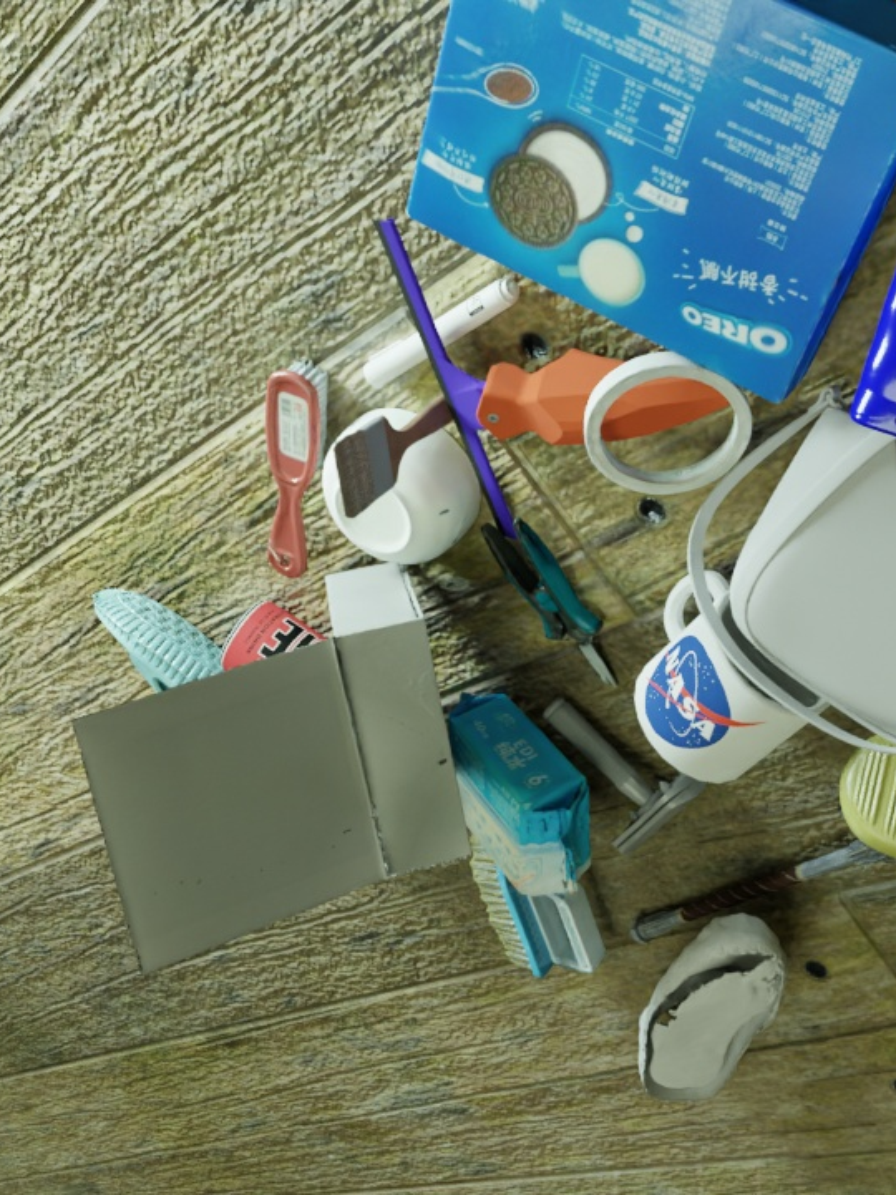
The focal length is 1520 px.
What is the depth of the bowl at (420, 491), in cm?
99.9
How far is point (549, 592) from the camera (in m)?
0.99
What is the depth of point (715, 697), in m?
0.90
